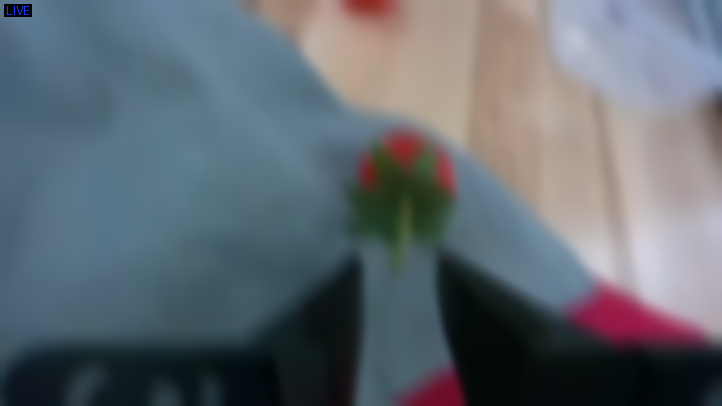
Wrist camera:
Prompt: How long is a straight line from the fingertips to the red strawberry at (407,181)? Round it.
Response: 0.03 metres

